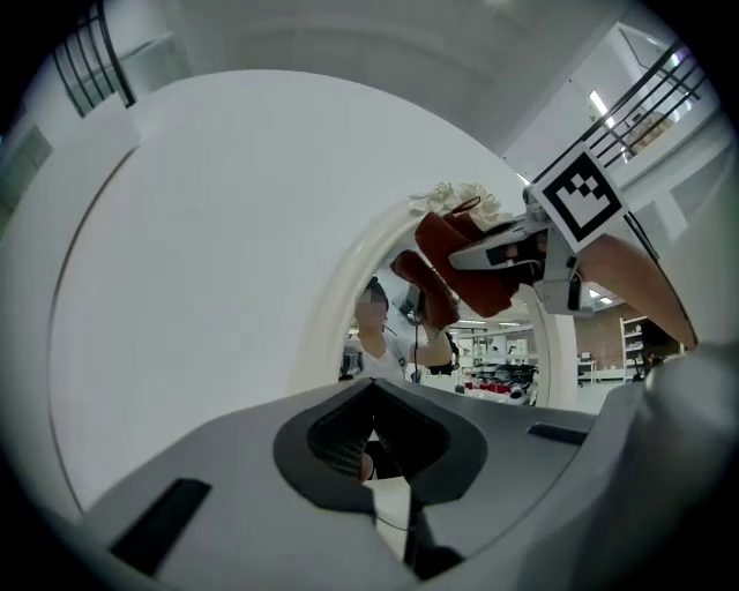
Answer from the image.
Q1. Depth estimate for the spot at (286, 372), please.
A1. 16.5 centimetres

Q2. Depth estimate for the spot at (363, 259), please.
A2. 20.5 centimetres

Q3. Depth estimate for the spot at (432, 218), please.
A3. 20.2 centimetres

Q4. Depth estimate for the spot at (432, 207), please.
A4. 25.4 centimetres

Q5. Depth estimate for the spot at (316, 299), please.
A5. 18.9 centimetres

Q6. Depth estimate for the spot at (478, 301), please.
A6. 19.2 centimetres

